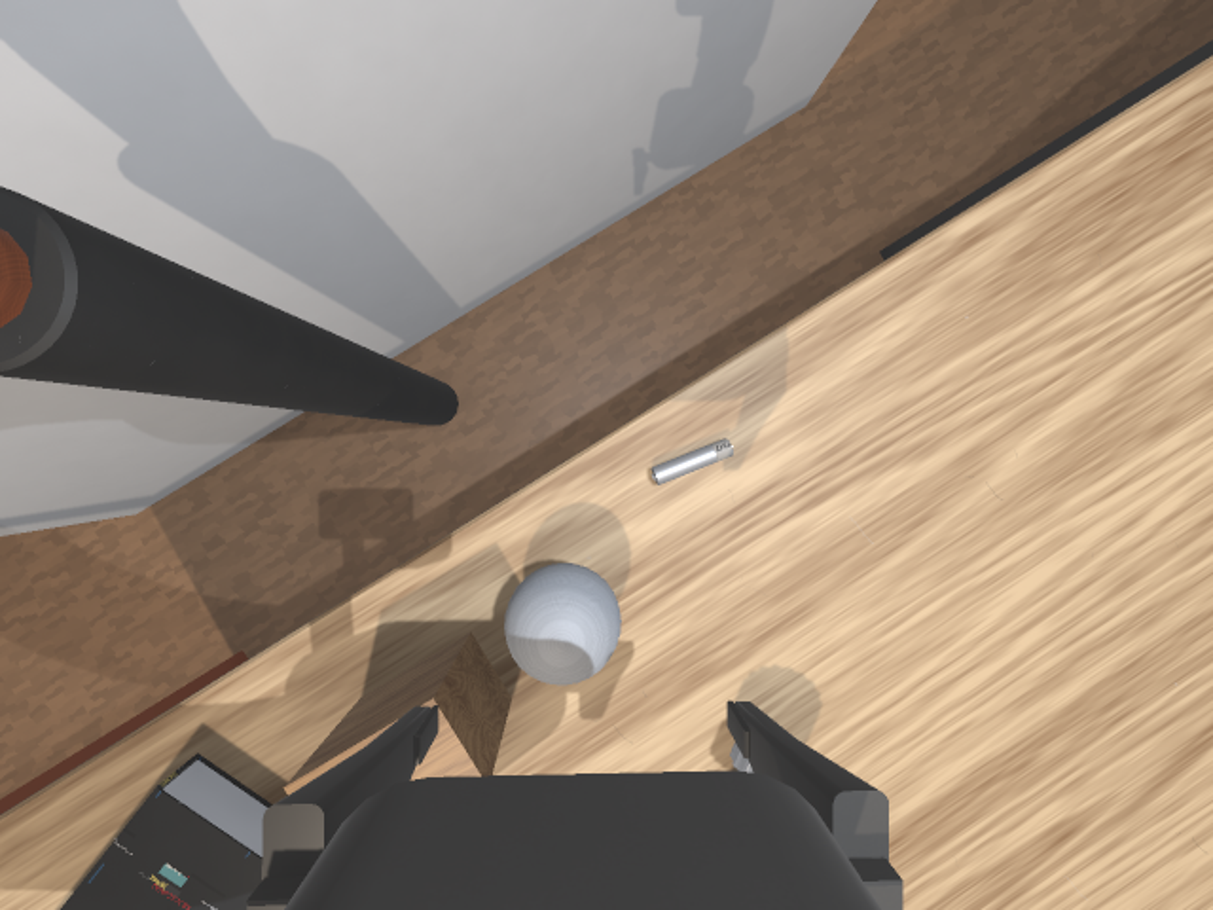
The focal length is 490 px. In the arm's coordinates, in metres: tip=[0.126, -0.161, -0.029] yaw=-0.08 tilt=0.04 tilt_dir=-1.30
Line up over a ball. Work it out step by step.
Ball: pixel (561, 624)
Where the gripper would land: (583, 648)
Error right in the image ~ -0.009 m
Error up in the image ~ 0.011 m
Image right, in the arm's axes = (cos(yaw), sin(yaw)) = (cos(-0.08), sin(-0.08)) = (0.997, -0.080)
Image up, in the arm's axes = (-sin(yaw), cos(yaw)) = (0.080, 0.997)
Move = error right * image right + error up * image up = -0.009 * (0.997, -0.080) + 0.011 * (0.080, 0.997) = (-0.008, 0.012) m
Goal = tip + move = (0.126, -0.161) + (-0.008, 0.012) = (0.118, -0.149) m
Distance to move = sqrt((-0.008)**2 + 0.012**2) = 0.014 m
Already lined up (within 0.02 m)? 0.014 < 0.02, so yes
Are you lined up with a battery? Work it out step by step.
Battery: pixel (692, 461)
Where the gripper would land: (583, 648)
Error right in the image ~ 0.058 m
Error up in the image ~ 0.081 m
Image right, in the arm's axes = (cos(yaw), sin(yaw)) = (cos(-0.08), sin(-0.08)) = (0.997, -0.080)
Image up, in the arm's axes = (-sin(yaw), cos(yaw)) = (0.080, 0.997)
Move = error right * image right + error up * image up = 0.058 * (0.997, -0.080) + 0.081 * (0.080, 0.997) = (0.064, 0.076) m
Goal = tip + move = (0.126, -0.161) + (0.064, 0.076) = (0.190, -0.085) m
Distance to move = sqrt(0.064**2 + 0.076**2) = 0.099 m
Lined up (within 0.02 m)? 0.099 >= 0.02, so no
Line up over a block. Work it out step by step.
Block: pixel (427, 681)
Where the gripper would land: (583, 648)
Error right in the image ~ -0.071 m
Error up in the image ~ -0.020 m
Image right, in the arm's axes = (cos(yaw), sin(yaw)) = (cos(-0.08), sin(-0.08)) = (0.997, -0.080)
Image up, in the arm's axes = (-sin(yaw), cos(yaw)) = (0.080, 0.997)
Move = error right * image right + error up * image up = -0.071 * (0.997, -0.080) + (-0.020) * (0.080, 0.997) = (-0.072, -0.014) m
Goal = tip + move = (0.126, -0.161) + (-0.072, -0.014) = (0.054, -0.175) m
Distance to move = sqrt((-0.072)**2 + (-0.014)**2) = 0.073 m
Already lined up (within 0.02 m)? 0.073 >= 0.02, so no
